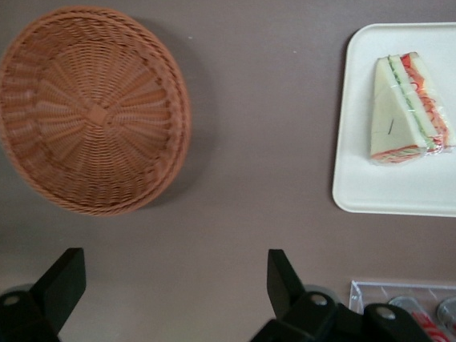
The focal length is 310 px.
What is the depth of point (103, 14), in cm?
40.0
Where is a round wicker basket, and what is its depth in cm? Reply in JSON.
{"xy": [91, 110], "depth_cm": 47.4}
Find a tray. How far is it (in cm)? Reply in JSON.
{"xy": [417, 187], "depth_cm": 45.1}
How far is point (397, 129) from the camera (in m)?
0.379
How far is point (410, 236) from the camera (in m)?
0.472
